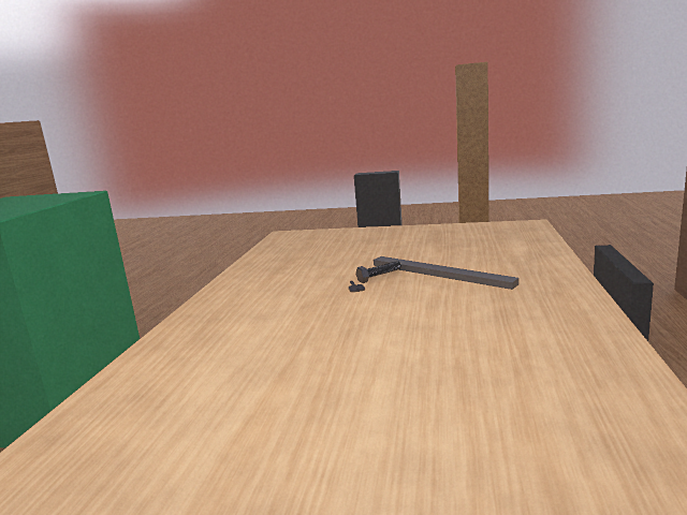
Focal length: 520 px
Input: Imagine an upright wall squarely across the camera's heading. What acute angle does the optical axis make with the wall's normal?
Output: around 17 degrees
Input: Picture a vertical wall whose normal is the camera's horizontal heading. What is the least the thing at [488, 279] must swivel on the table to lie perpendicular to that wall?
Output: around 47 degrees
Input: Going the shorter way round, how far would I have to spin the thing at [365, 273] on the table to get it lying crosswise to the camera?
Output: around 29 degrees
